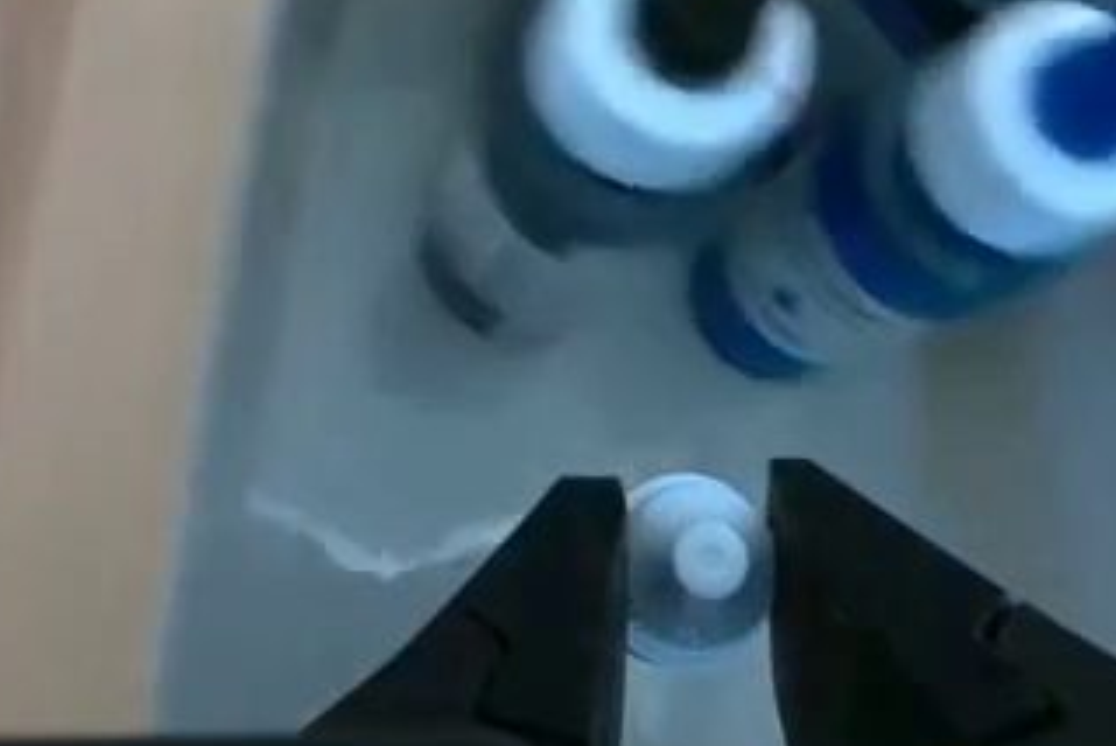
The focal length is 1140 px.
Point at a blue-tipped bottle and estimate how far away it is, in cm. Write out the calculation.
Pixel: (970, 183)
Edge pixels: (928, 67), (1048, 272)
Span in pixels = sqrt((1048 - 928)^2 + (272 - 67)^2) = 238 px
Real span: about 2.9 cm
Depth = focal length * real span / span in pixels = 1140 * 2.9 / 238 = 13.9 cm
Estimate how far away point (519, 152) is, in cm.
13.9
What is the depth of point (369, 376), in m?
0.20
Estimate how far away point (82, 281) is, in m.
0.19
